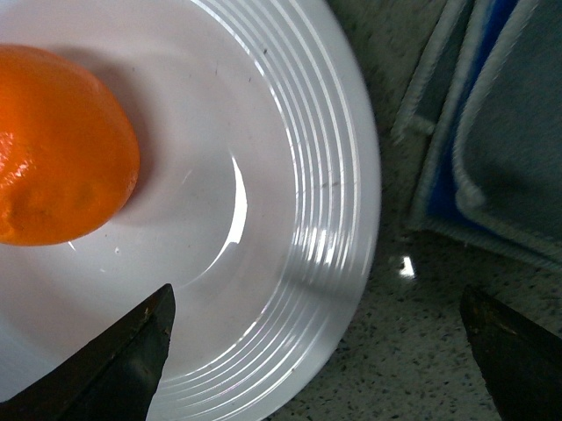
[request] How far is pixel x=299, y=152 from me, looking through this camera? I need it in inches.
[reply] 4.8in, roughly.
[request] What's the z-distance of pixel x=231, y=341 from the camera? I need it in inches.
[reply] Approximately 5.8in.
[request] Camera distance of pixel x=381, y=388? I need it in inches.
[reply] Somewhere near 6.1in.
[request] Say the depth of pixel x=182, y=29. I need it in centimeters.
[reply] Looks like 13.7cm.
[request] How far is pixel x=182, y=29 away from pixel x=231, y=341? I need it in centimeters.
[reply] My estimate is 12.9cm.
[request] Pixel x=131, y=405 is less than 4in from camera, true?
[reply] yes
